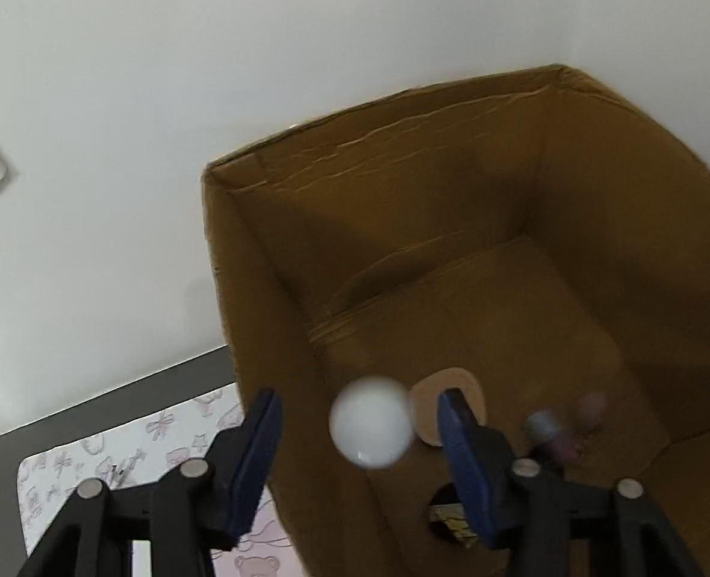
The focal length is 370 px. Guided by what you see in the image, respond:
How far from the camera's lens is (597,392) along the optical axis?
0.895 feet

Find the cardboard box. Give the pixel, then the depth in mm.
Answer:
(471, 156), 258 mm

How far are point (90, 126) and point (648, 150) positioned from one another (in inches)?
13.32

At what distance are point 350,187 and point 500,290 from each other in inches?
7.42

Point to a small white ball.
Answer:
[370,421]

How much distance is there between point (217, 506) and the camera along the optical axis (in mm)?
66

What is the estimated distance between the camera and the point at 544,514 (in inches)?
2.32

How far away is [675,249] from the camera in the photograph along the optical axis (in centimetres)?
18.3

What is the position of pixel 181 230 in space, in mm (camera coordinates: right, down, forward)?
(-121, -41, 238)

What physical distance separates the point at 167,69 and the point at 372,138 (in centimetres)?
12.9

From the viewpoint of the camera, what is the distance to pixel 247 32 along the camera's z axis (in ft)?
0.489

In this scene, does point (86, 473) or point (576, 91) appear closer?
point (576, 91)

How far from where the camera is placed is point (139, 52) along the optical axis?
13.4 centimetres

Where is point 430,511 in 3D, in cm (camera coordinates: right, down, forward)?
(5.9, 17.5, 25.0)

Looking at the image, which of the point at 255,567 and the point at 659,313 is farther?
the point at 255,567

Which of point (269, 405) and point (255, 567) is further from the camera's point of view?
point (255, 567)

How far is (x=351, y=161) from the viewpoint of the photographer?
0.744ft

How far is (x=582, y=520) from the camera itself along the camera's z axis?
60mm
